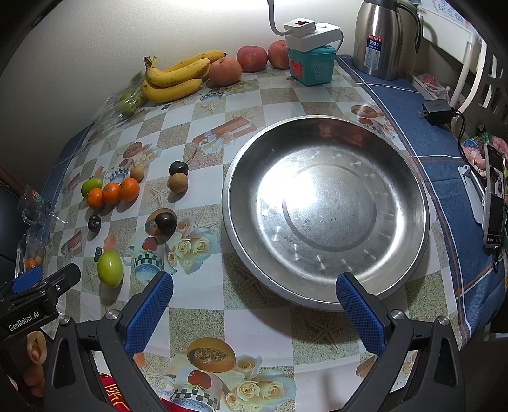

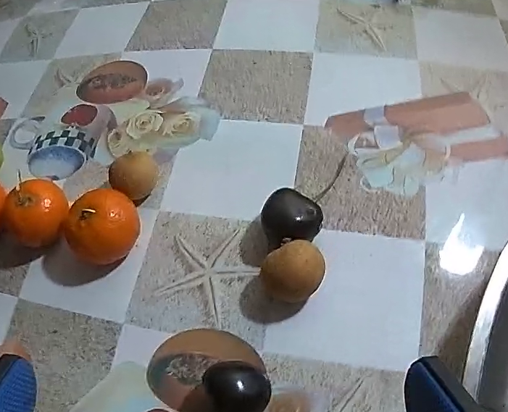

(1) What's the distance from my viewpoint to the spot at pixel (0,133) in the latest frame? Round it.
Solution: Roughly 0.28 metres from the viewpoint.
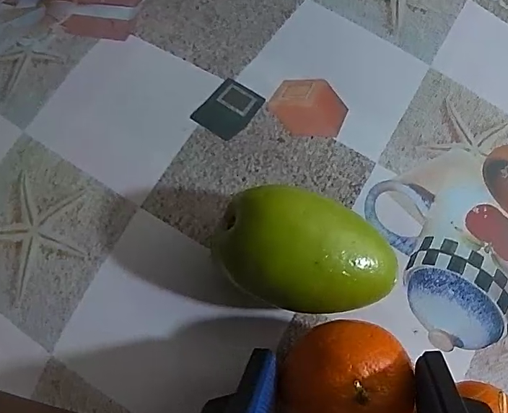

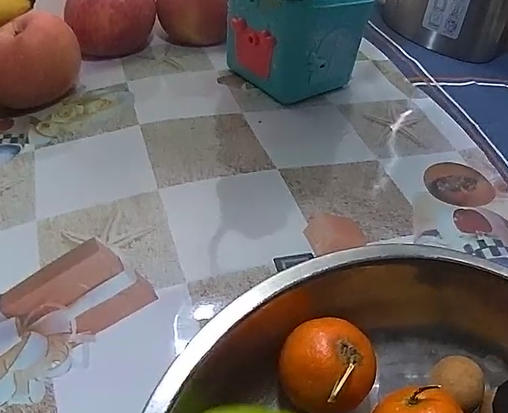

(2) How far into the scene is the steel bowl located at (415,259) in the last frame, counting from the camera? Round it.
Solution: Roughly 0.19 metres.
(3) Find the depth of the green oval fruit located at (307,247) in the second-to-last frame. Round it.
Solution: I'd say 0.12 metres.
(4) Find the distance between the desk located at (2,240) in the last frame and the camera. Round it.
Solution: 0.21 metres, roughly.
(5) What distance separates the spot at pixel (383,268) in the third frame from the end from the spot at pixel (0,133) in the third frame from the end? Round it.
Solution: Just about 0.27 metres.
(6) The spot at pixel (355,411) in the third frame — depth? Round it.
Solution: Depth: 0.10 metres.
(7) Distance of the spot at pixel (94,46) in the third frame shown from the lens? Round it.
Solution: It's roughly 0.18 metres from the lens.
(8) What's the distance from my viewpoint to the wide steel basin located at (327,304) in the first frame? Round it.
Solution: 0.14 metres from the camera.
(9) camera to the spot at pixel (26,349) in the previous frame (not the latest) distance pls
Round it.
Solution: The spot at pixel (26,349) in the previous frame (not the latest) sits about 0.14 metres away.
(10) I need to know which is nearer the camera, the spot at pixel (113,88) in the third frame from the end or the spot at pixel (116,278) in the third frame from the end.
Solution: The spot at pixel (116,278) in the third frame from the end, it seems.
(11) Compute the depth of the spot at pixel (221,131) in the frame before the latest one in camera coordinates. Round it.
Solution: About 0.17 metres from the camera.
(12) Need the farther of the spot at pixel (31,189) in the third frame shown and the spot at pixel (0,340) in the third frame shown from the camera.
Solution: The farther one is the spot at pixel (31,189) in the third frame shown.
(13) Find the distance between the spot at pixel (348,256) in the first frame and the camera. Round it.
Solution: Looks like 0.18 metres.
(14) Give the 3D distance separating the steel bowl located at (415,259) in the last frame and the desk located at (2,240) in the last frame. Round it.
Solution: Best guess: 0.20 metres.
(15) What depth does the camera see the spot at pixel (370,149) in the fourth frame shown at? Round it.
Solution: Roughly 0.29 metres from the viewpoint.
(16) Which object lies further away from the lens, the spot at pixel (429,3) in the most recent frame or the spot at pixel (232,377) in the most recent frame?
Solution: That would be the spot at pixel (429,3) in the most recent frame.
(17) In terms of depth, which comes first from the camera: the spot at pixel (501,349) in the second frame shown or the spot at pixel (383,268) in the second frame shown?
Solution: The spot at pixel (501,349) in the second frame shown is nearer.
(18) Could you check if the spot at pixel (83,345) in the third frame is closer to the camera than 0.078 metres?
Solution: no
